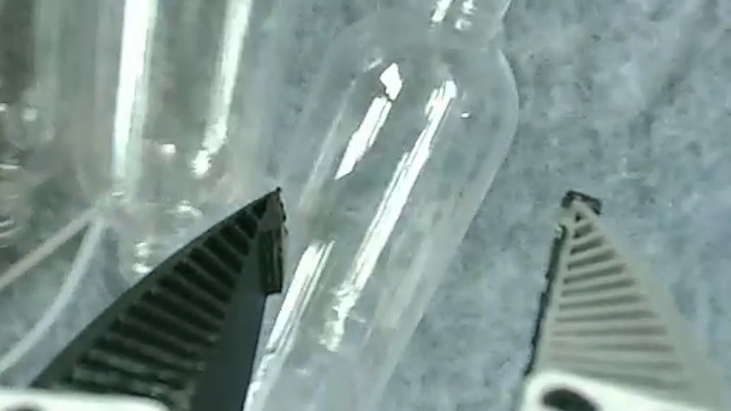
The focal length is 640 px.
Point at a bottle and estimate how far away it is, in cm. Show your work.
Location: (407, 124)
Opposite edges: (304, 176), (459, 242)
Apparent size = √((459 - 304)² + (242 - 176)²) = 168 px
Real size ≈ 4.3 cm
Distance from the camera = focal length × real size / apparent size = 640 × 4.3 / 168 = 16.4 cm
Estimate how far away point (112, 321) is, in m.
0.092
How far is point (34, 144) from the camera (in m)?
0.171
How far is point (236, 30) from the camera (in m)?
0.153
